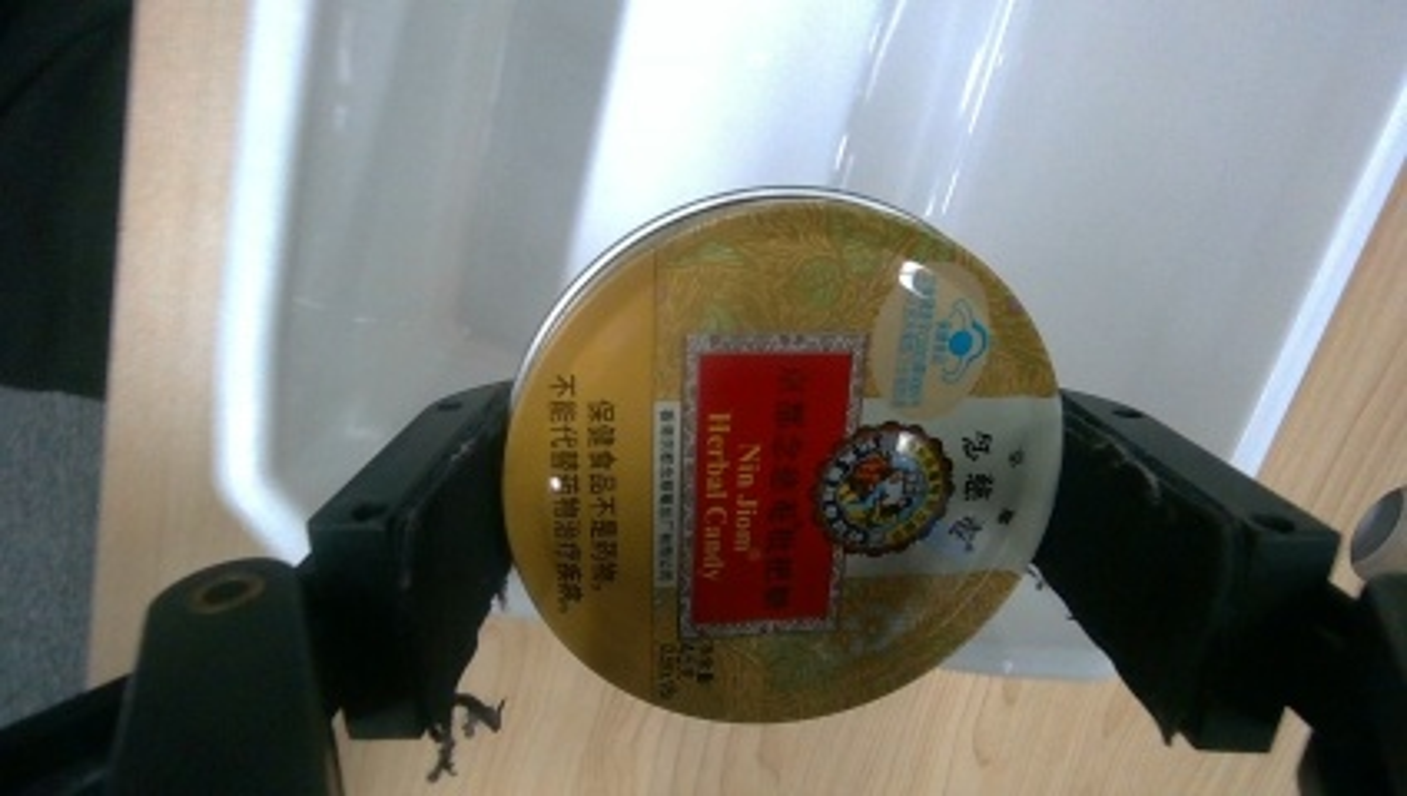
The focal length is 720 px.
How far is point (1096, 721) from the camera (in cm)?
32.9
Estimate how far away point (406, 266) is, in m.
0.222
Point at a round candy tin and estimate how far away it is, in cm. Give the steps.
Pixel: (784, 469)
Edges: (509, 456), (1060, 456)
Apparent size = 1060 - 509 = 551 px
Physical size ≈ 6.5 cm
Depth = focal length · physical size / apparent size = 720 · 6.5 / 551 = 8.5 cm
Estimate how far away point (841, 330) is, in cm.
7.9
